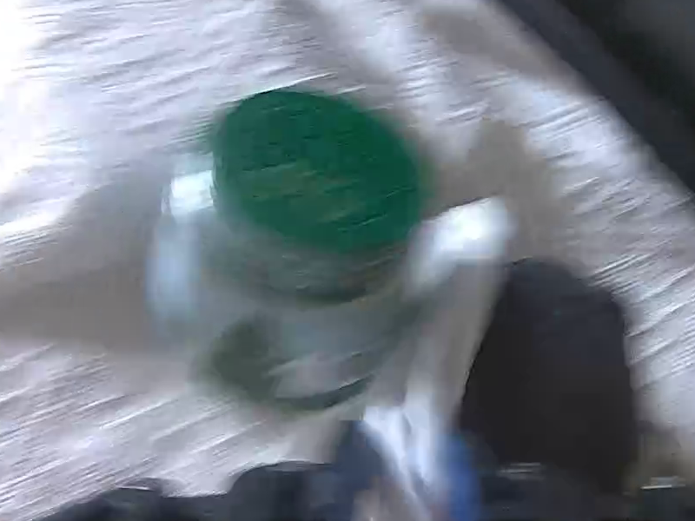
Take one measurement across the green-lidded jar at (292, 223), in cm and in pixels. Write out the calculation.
True size ≈ 8.3 cm
Opposite edges: (264, 399), (314, 93)
Size in the image = √((314 − 264)² + (399 − 93)²) = 310 px
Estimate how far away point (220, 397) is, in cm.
19.3
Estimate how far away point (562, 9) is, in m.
0.22
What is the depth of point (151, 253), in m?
0.20
